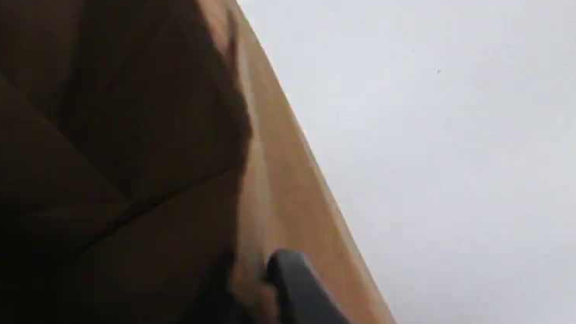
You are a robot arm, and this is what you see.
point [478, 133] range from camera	37 centimeters
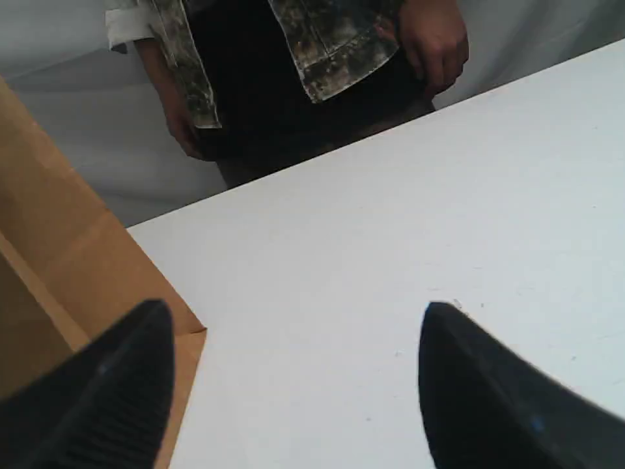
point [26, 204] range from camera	37 centimeters
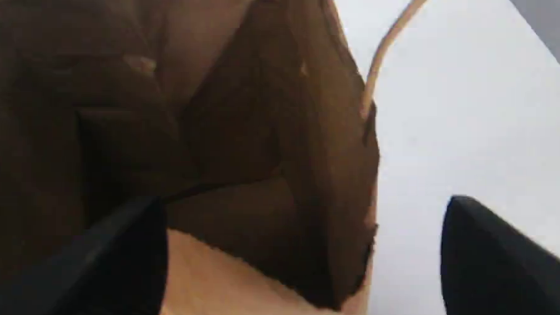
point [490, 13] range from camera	55 centimeters
